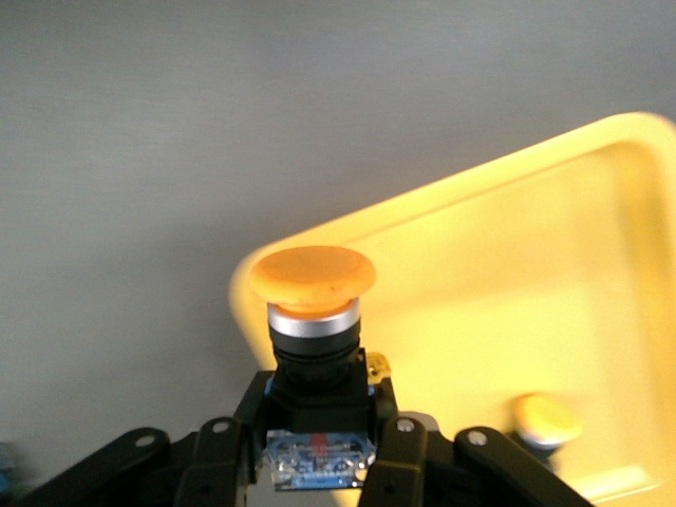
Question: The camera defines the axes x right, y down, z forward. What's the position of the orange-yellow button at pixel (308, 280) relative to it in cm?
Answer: [-0.9, 0.7, 12.1]

